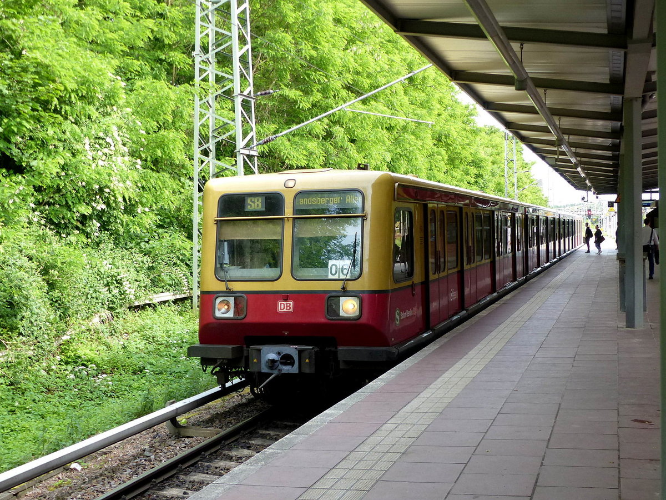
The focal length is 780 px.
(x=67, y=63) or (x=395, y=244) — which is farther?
(x=67, y=63)

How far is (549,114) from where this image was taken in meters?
13.2

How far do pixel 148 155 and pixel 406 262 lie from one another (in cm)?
1103

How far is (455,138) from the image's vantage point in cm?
3975

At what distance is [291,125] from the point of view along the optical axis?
24.9 m

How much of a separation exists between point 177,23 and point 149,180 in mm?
5575

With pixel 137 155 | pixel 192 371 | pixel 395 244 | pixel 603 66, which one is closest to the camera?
pixel 395 244

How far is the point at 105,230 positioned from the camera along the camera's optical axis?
18.6 m

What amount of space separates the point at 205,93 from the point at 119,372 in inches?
315

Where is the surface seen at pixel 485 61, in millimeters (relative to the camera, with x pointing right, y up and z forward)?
(2295, 2831, 11766)

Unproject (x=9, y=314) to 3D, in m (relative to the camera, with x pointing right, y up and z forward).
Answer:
(-5.45, -1.09, 13.16)

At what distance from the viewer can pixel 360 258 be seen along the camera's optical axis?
9008 mm

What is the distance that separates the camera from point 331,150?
25172 millimetres

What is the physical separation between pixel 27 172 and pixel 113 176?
1992 millimetres

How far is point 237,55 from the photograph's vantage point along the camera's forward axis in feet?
54.7

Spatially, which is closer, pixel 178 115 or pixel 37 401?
pixel 37 401

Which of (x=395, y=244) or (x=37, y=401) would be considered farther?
(x=37, y=401)

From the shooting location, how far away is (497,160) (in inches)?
2506

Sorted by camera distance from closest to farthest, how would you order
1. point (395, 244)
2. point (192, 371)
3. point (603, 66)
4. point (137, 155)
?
point (395, 244) → point (603, 66) → point (192, 371) → point (137, 155)

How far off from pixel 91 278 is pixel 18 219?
7.50 feet

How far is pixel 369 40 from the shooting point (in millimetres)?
29953

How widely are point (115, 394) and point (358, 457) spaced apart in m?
7.19

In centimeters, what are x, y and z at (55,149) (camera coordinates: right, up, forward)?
(-574, 207, 1614)
